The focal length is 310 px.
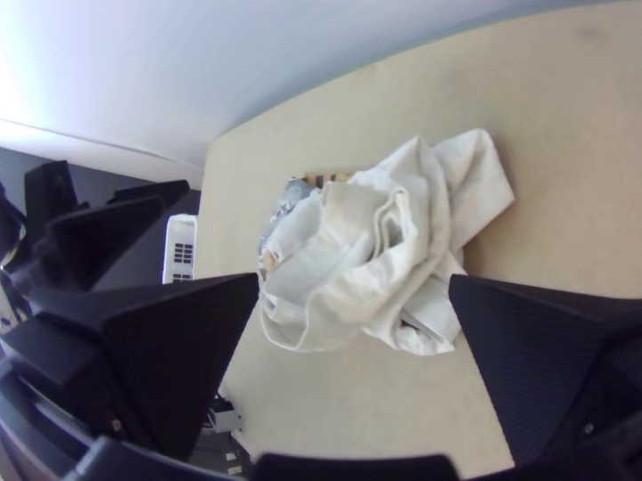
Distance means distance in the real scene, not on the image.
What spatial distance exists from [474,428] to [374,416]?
13.1 cm

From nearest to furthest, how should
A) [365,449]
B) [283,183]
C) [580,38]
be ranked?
[580,38] < [365,449] < [283,183]

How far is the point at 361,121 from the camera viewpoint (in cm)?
38.1

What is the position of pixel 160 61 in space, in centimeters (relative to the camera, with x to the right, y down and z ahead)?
(-31.2, -31.8, 44.2)

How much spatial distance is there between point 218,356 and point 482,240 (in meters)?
0.250

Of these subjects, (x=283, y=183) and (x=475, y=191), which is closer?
(x=475, y=191)

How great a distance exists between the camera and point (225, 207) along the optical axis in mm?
682

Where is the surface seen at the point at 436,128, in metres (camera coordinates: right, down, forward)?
(0.122, -0.119, 0.295)

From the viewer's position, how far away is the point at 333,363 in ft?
1.277

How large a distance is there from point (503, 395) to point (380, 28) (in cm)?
42.8

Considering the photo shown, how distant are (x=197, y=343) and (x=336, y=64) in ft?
1.570

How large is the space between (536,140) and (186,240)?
3.998 feet

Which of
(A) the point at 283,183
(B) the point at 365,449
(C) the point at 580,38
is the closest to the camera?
(C) the point at 580,38

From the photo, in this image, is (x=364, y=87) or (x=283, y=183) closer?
(x=364, y=87)

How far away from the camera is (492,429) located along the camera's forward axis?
22.3 centimetres

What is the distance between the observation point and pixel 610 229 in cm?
16.3

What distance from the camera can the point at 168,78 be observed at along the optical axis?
1.653 ft

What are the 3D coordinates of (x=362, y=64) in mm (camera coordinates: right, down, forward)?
(60, -276, 422)

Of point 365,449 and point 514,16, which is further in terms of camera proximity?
point 365,449

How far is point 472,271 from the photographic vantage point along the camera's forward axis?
26.1cm

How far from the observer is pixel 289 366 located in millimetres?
462

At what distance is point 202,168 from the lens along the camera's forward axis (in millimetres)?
1200

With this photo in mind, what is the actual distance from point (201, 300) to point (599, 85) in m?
0.324
